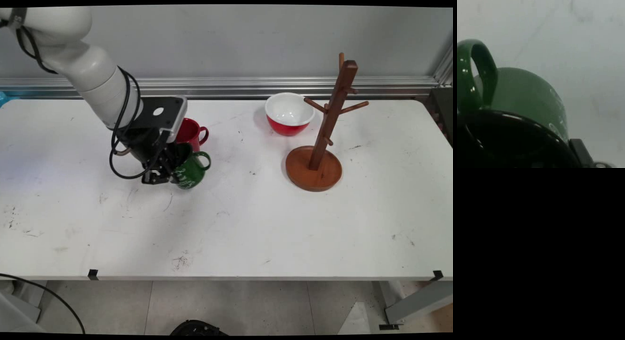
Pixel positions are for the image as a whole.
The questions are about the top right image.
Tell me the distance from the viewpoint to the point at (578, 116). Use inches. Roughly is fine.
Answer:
It's 12 inches away.
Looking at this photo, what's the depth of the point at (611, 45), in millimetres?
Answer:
I'd estimate 294 millimetres.
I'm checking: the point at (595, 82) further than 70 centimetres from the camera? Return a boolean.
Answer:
false
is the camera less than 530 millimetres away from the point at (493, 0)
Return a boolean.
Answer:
true
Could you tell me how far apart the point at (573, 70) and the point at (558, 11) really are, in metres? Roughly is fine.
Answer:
The distance is about 0.05 metres.
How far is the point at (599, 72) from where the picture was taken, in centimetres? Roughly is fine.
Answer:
About 29 centimetres.
